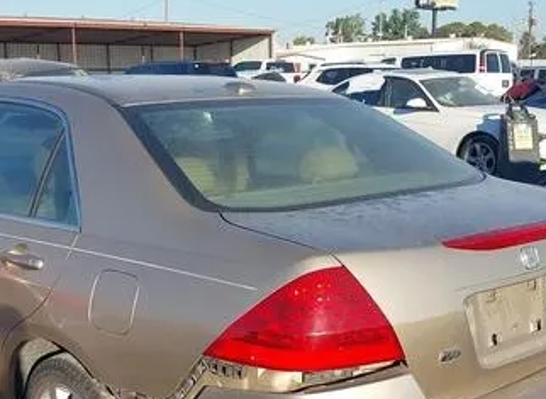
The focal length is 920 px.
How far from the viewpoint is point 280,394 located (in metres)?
2.36

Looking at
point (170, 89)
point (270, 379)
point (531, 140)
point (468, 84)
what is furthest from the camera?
point (468, 84)

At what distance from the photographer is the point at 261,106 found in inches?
145

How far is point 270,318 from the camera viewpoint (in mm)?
2399

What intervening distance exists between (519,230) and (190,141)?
1.15 meters

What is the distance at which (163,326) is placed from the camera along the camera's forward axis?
2.61m

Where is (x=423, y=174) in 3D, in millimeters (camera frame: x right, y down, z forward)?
(563, -94, 3486)

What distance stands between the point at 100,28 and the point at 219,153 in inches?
1442

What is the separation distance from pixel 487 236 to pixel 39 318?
4.94 feet

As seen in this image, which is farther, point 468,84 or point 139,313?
point 468,84

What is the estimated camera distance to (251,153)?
3309mm

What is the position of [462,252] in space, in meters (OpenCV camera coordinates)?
(0.54, 0.15, 2.62)

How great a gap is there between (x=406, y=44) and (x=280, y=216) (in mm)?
47510

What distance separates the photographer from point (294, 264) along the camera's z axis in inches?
95.5

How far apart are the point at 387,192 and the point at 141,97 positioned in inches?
39.2

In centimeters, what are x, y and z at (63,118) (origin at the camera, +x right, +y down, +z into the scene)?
(-77, -30, 341)

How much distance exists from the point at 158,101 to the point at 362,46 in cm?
5006

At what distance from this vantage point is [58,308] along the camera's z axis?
301cm

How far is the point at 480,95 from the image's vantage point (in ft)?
45.4

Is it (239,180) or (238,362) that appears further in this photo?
(239,180)

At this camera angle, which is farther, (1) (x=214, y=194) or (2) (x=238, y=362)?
(1) (x=214, y=194)

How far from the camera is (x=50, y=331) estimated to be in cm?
306

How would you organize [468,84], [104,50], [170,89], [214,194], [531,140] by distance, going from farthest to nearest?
[104,50], [468,84], [531,140], [170,89], [214,194]
